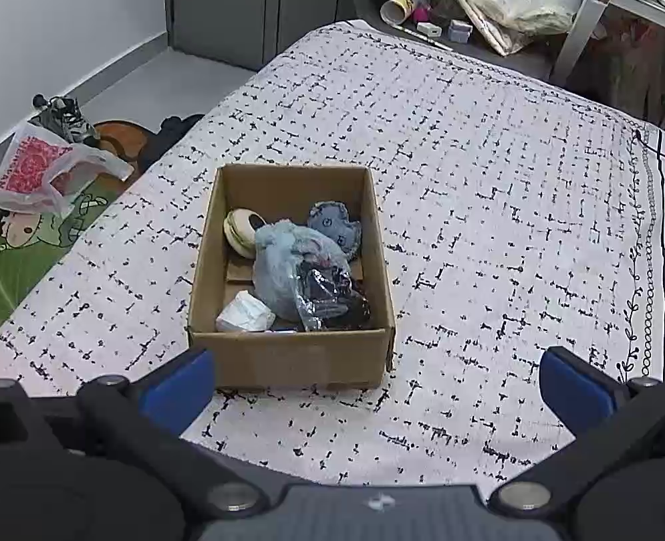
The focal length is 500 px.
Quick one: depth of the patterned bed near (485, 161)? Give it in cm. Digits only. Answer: 67.1
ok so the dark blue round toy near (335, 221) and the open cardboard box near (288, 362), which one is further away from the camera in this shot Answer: dark blue round toy
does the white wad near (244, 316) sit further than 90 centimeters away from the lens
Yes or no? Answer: no
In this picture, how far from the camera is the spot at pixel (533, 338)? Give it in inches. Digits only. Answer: 19.0
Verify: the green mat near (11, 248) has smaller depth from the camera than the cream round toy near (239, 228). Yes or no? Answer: no
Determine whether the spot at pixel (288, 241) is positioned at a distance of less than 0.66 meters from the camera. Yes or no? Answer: yes
